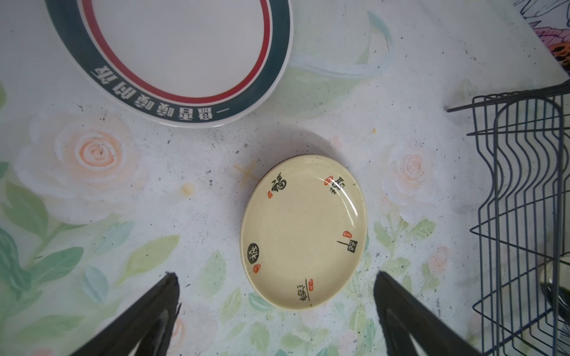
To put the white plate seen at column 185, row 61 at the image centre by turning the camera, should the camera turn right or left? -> left
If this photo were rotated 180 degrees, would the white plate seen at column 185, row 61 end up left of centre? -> no
